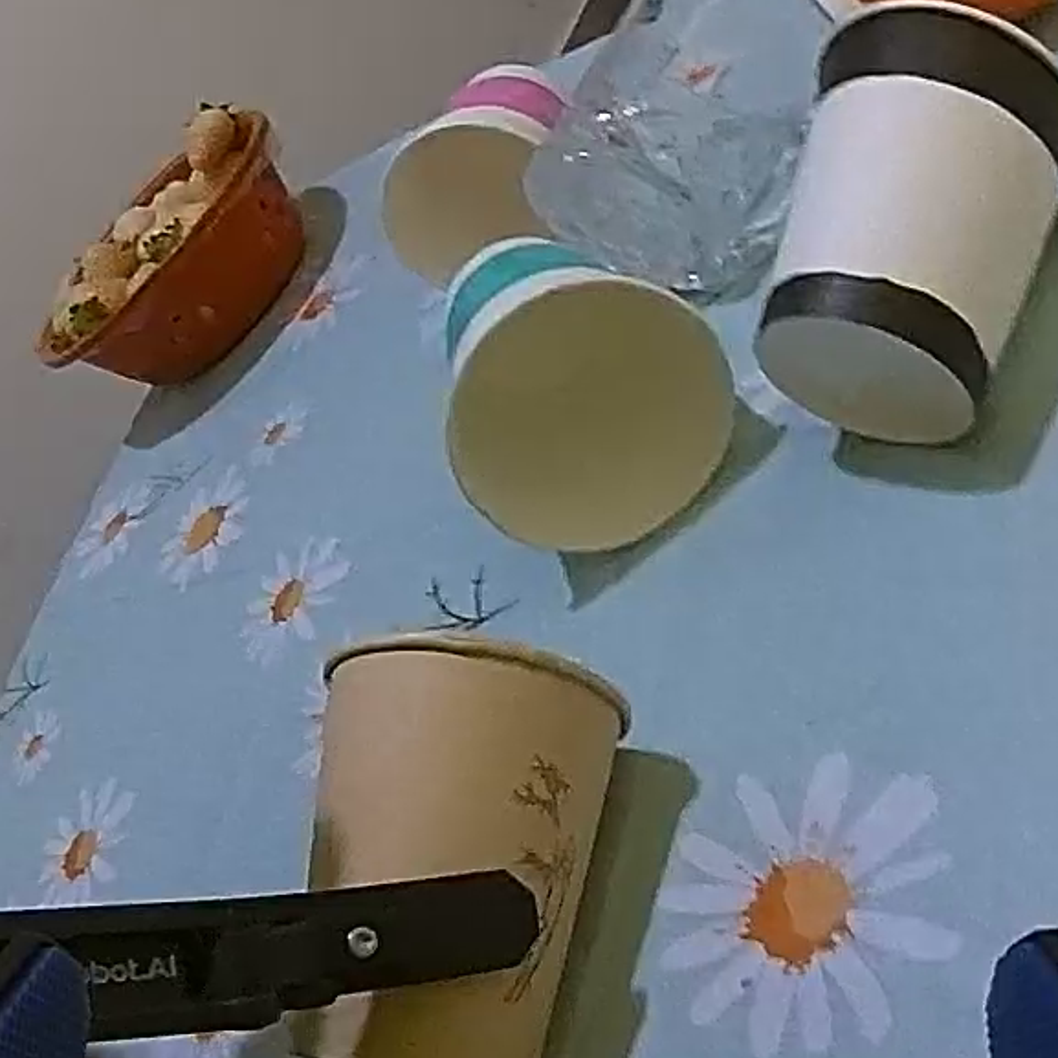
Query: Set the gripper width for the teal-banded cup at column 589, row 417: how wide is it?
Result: 2.9 inches
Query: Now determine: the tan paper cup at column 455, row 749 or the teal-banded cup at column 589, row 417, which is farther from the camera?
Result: The teal-banded cup
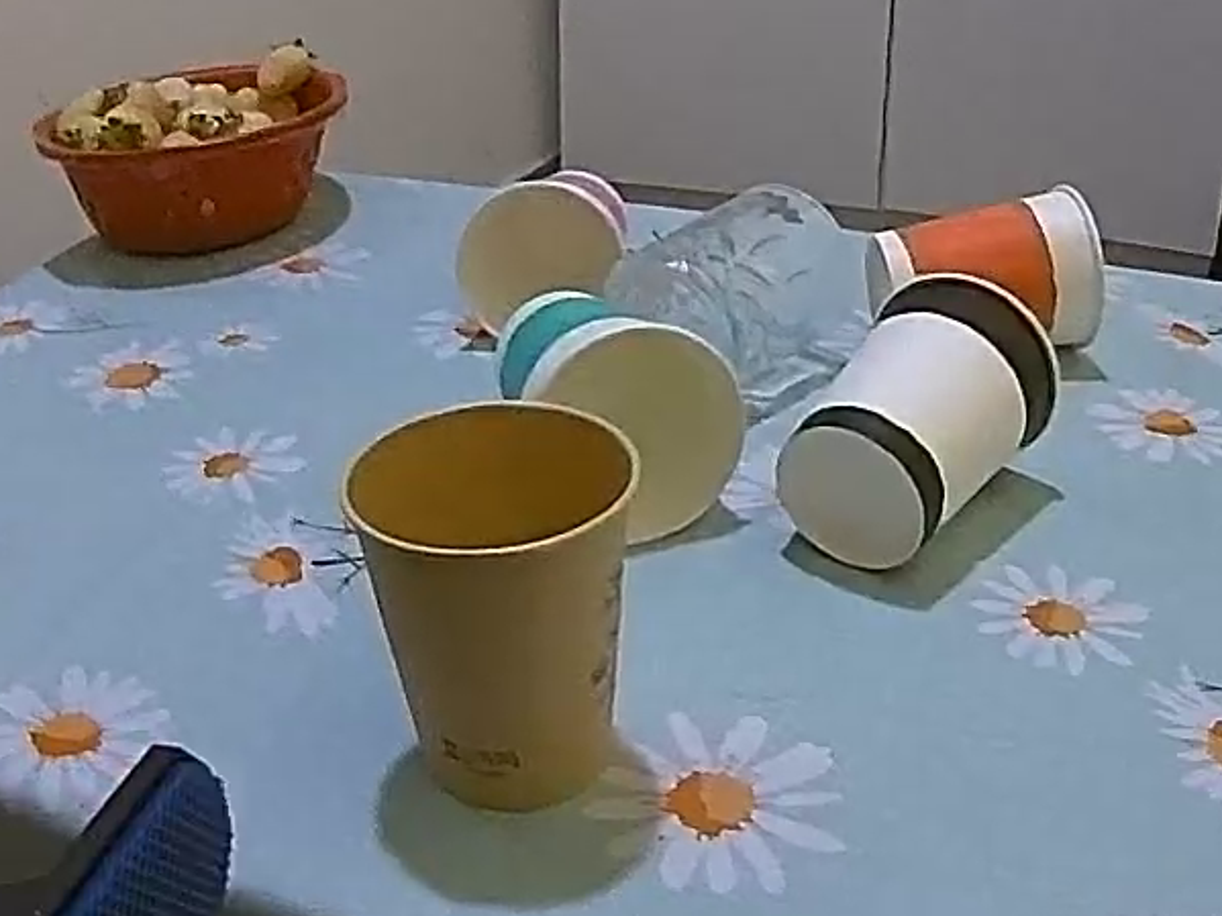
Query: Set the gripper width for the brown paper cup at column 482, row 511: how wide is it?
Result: 2.2 inches
